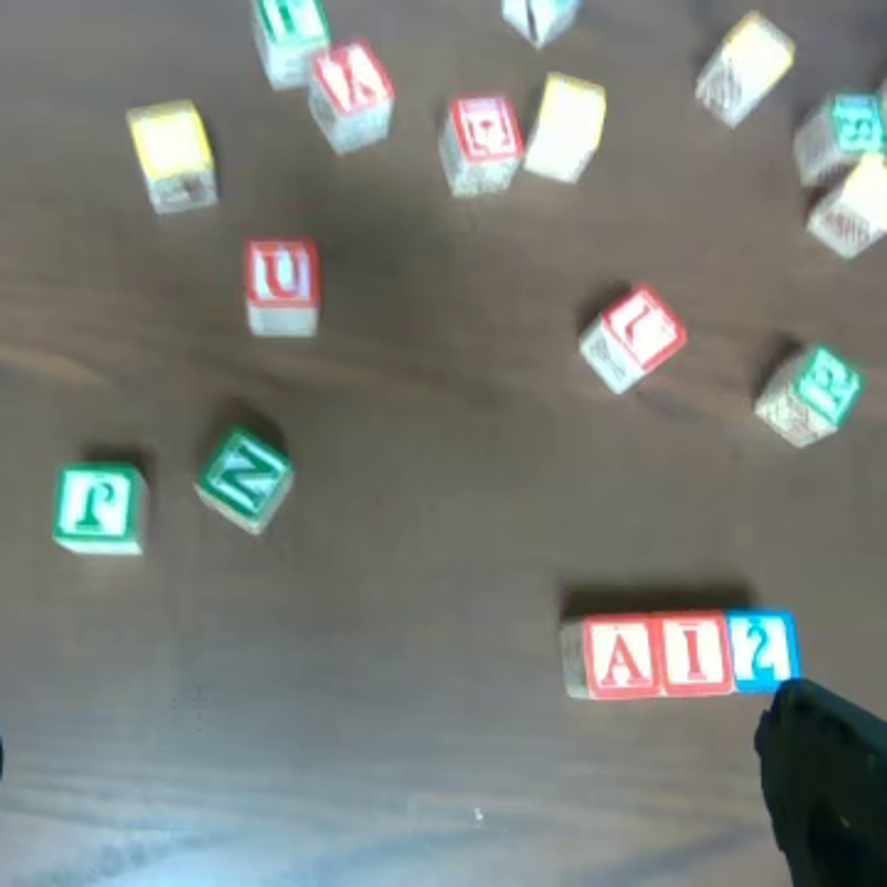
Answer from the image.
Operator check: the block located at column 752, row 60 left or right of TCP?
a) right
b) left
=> a
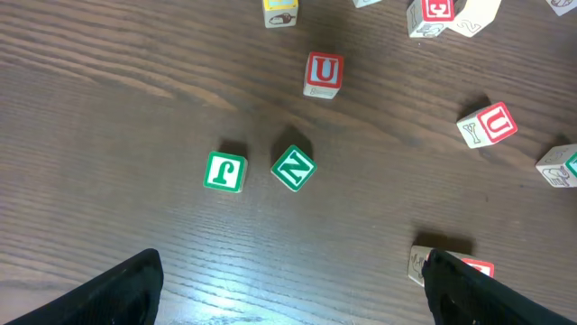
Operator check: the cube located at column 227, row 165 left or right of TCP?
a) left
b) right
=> a
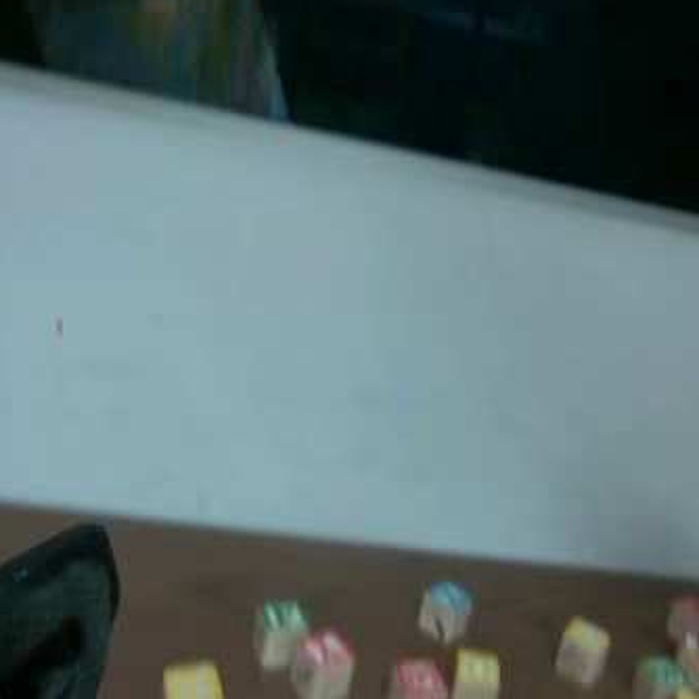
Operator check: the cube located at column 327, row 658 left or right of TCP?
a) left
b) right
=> a
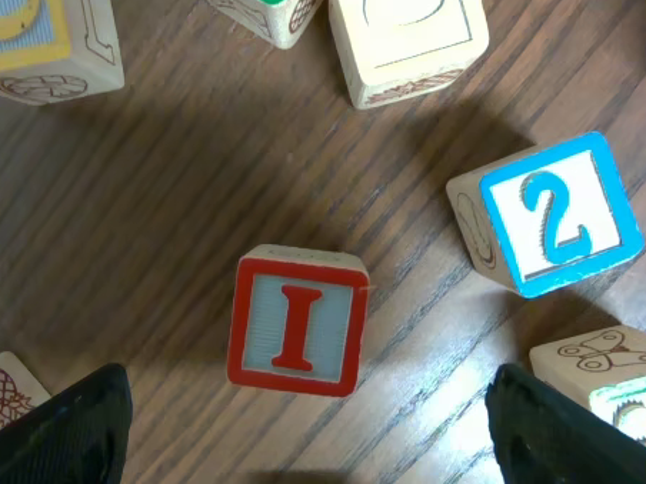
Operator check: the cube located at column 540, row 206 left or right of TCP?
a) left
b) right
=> b
